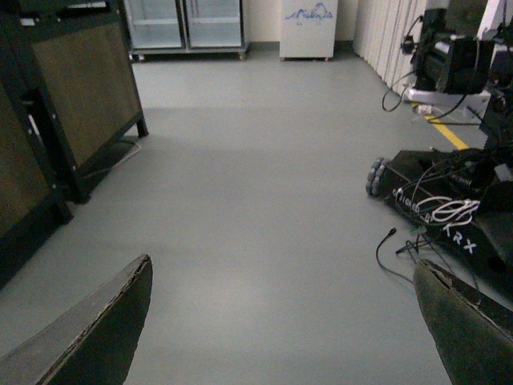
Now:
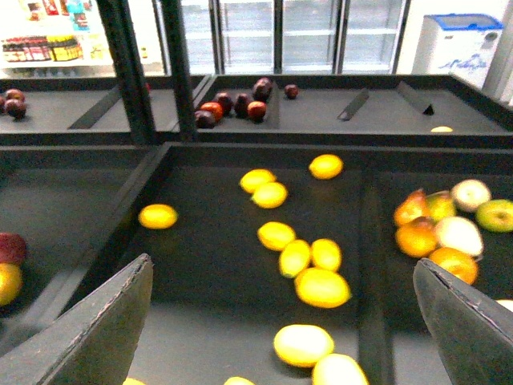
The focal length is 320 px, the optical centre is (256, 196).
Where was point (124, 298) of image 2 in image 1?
on the gripper
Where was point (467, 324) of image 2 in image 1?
on the gripper
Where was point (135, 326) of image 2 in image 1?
on the gripper
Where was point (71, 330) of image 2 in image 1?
on the gripper
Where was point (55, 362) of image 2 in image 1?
on the gripper
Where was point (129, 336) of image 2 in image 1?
on the gripper
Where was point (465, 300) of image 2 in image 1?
on the gripper
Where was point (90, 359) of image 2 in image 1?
on the gripper
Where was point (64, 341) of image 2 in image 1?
on the gripper
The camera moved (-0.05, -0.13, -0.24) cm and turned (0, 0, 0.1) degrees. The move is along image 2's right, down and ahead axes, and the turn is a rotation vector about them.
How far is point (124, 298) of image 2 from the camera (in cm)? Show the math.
Same point in image 1: it moves with the camera, so can't triangulate
Depth ≈ 8.0 cm
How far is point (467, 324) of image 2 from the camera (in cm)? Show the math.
Same point in image 1: it moves with the camera, so can't triangulate
Depth ≈ 7.7 cm
